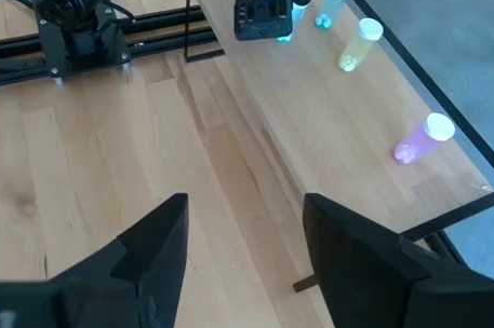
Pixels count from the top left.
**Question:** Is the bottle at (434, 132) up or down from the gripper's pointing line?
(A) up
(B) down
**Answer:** (B)

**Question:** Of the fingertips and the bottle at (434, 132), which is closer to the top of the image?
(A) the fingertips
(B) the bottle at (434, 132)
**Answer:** (B)

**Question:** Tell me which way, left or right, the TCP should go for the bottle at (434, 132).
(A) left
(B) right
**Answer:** (B)

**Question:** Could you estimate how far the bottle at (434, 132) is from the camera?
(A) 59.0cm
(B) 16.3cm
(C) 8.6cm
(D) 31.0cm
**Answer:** (D)

